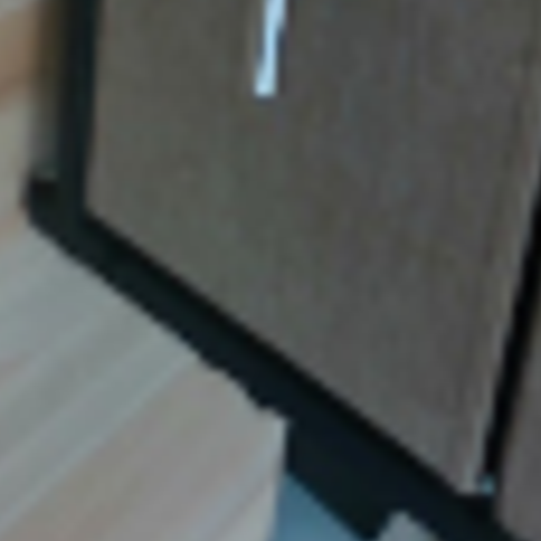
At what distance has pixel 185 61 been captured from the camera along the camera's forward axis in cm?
46.9

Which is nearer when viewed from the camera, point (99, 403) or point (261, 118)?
point (261, 118)

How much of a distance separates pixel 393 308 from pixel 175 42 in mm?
118

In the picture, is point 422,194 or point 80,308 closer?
point 422,194

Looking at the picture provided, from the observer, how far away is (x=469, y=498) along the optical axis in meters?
0.45

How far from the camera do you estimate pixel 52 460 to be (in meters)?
0.62

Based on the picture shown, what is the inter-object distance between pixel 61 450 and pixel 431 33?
30.2cm

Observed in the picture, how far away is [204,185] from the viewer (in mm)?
481

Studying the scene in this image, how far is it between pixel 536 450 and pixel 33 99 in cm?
24.6

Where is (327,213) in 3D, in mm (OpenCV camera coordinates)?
(22, -17, 455)

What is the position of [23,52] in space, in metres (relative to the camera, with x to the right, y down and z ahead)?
(-0.109, -0.072, 0.509)

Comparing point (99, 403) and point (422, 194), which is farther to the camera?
point (99, 403)

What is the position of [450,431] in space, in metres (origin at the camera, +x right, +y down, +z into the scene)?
(0.067, 0.045, 0.448)

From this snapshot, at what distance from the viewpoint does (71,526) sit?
0.66 metres

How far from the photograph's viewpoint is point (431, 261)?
43.5cm

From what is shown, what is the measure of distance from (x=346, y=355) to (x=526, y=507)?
7.9cm

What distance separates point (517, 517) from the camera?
1.459 feet

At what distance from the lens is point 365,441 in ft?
1.54

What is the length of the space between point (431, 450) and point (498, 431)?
26 mm

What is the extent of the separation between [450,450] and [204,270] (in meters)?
0.12

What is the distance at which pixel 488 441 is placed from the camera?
44.7 cm
